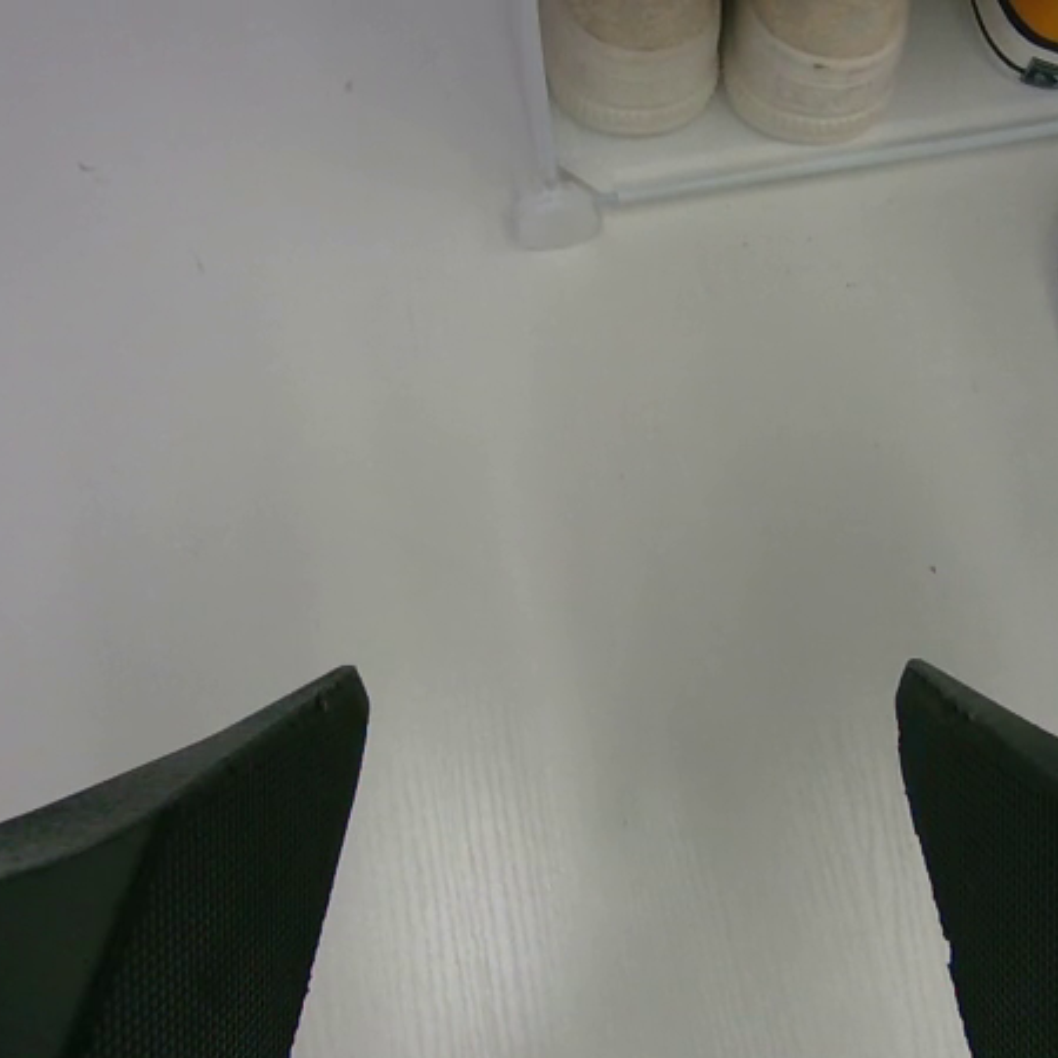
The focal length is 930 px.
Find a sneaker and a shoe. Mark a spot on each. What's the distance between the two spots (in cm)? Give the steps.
Sneaker: at (633, 64), depth ~ 38.5 cm
Shoe: at (812, 64), depth ~ 38.5 cm
Gap across the image ~ 7.5 cm
Depth gap = 38.5 - 38.5 = 0.0 cm
Straight-line distance = sqrt(gap across the image**2 + depth gap**2) = sqrt(7.5**2 + 0.0**2) = 7.5 cm
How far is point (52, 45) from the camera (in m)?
0.447
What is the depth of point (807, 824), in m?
0.375
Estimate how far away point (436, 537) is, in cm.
39.7
